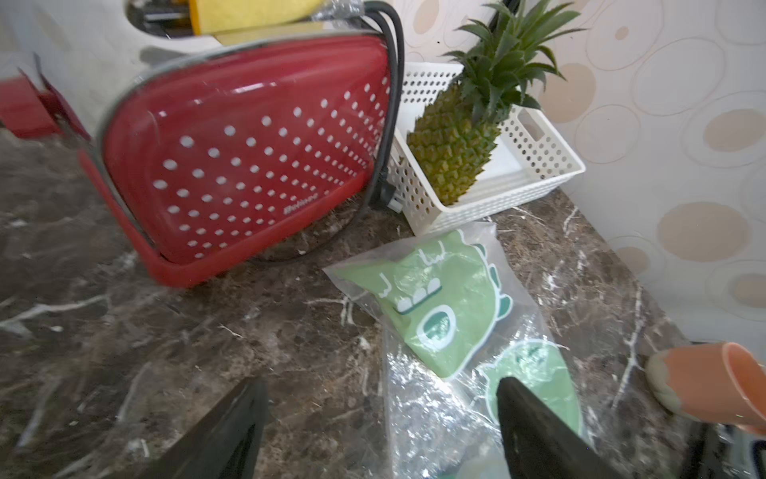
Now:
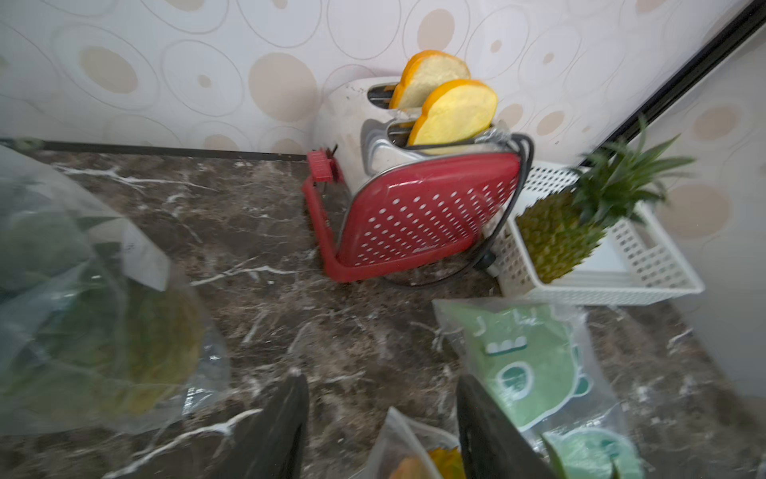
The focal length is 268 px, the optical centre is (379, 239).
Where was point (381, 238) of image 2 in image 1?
[209, 210]
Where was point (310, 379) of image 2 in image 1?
[167, 443]
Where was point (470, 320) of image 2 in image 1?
[372, 280]
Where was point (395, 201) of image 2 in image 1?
[188, 142]
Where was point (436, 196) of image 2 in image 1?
[267, 121]
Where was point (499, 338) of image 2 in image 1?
[409, 290]
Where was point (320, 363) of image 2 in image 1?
[181, 413]
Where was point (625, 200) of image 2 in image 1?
[516, 81]
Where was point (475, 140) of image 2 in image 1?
[313, 18]
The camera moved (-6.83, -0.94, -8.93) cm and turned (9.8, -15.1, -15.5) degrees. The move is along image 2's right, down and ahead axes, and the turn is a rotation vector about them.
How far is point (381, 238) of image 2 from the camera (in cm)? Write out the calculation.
In image 1: (209, 210)
Lens distortion: small
Corrected for the turn = (209, 210) rotated by (-9.8, 15.1, 15.5) degrees = (303, 226)
Shift in x = 303 − 381 = -78 px
Pixels from centre = 303 − 379 = -76 px
Depth = (focal length × move right − pixels from centre × move ahead) ÷ shift = (268 × (-6.83) − (-76) × (-8.93)) ÷ (-78) = (-1830.44 − 678.68) ÷ (-78) = -2509.12 ÷ (-78) = 32.2 cm
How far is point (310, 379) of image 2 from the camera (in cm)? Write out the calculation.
In image 1: (167, 443)
Lens distortion: small, but non-square pixels can throw off triangulation
Estimated depth ≈ 31.9 cm
